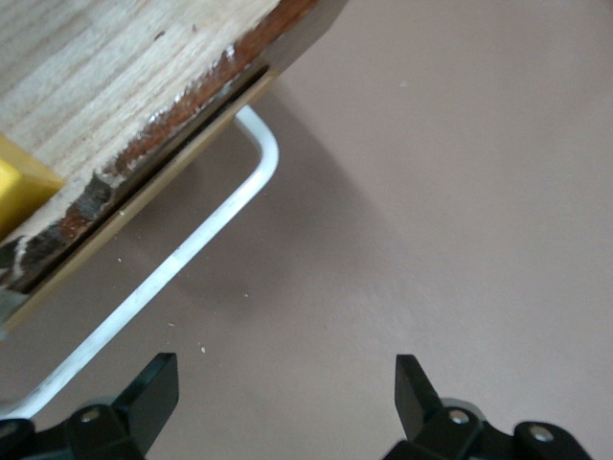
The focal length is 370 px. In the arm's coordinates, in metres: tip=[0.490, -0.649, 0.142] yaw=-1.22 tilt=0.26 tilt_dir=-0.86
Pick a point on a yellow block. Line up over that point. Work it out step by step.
Yellow block: pixel (29, 182)
Where the gripper would land: (253, 309)
Gap right in the image ≈ -0.091 m
Gap up in the image ≈ 0.081 m
Image right, in the arm's axes = (cos(yaw), sin(yaw)) = (cos(-1.22), sin(-1.22)) = (0.344, -0.939)
Image up, in the arm's axes = (-sin(yaw), cos(yaw)) = (0.939, 0.344)
Move = gap right × image right + gap up × image up = -0.091 × (0.344, -0.939) + 0.081 × (0.939, 0.344) = (0.045, 0.113) m
Goal = tip + move = (0.490, -0.649) + (0.045, 0.113) = (0.535, -0.536) m
Distance to move = √(0.045² + 0.113²) = 0.122 m
Lined up already (within 0.02 m)? 0.122 ≥ 0.02, so no
